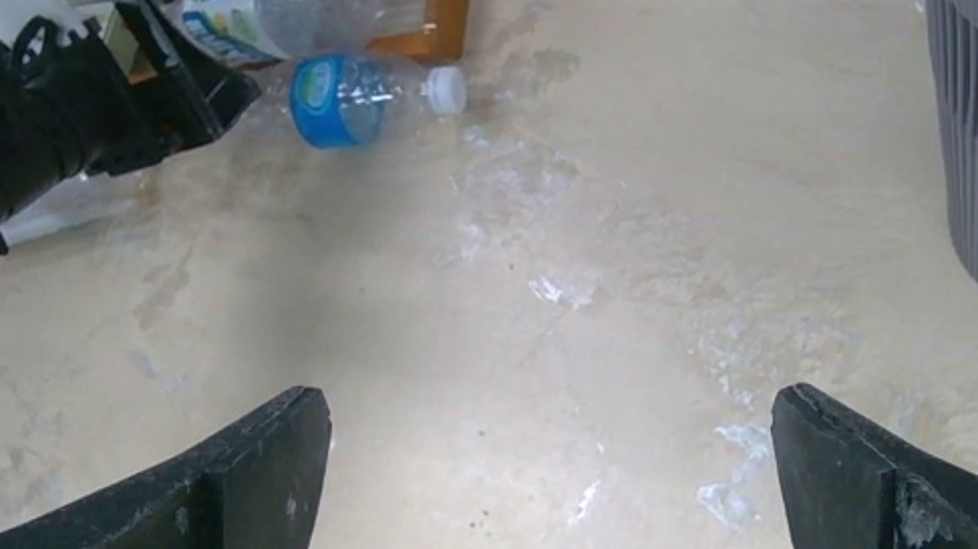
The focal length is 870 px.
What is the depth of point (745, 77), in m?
0.552
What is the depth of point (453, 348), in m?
0.577
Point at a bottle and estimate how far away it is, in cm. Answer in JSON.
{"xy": [349, 99], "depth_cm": 59.7}
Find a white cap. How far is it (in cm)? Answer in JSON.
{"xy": [449, 89], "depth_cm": 58.6}
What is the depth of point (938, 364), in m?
0.467
